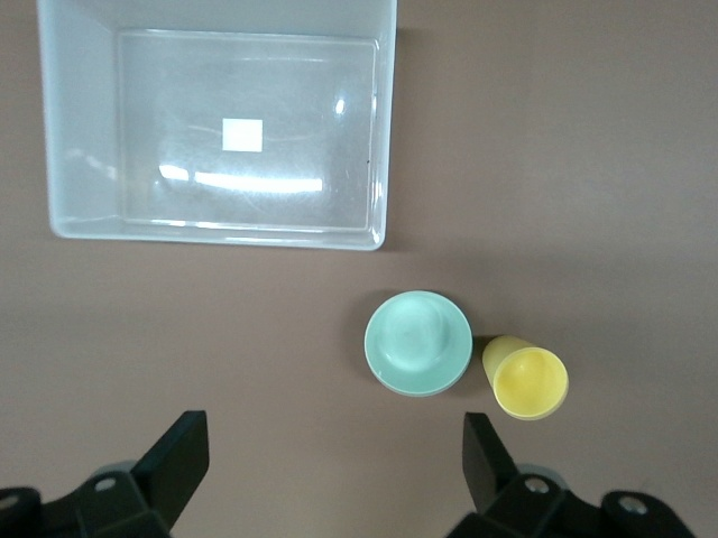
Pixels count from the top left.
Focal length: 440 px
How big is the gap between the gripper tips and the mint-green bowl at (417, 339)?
37.2 centimeters.
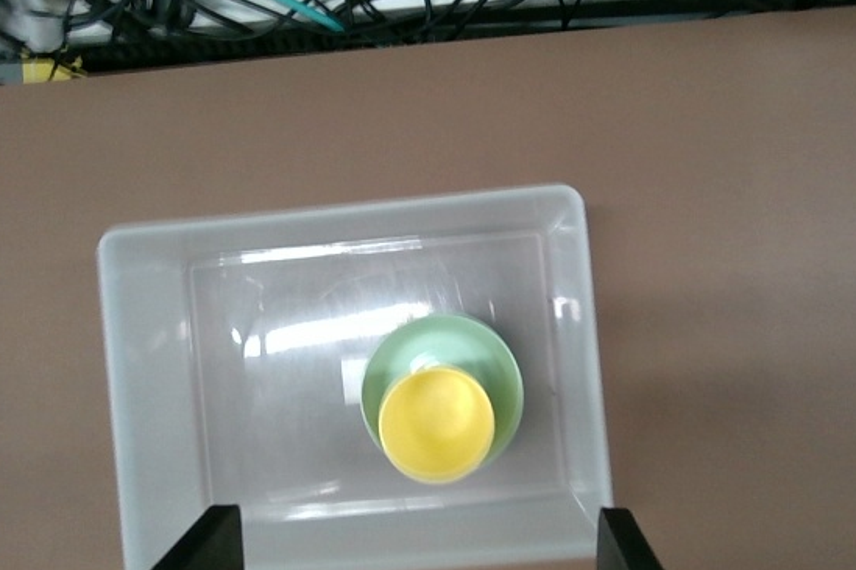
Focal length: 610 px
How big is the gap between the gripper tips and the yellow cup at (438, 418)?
23.1 centimeters.
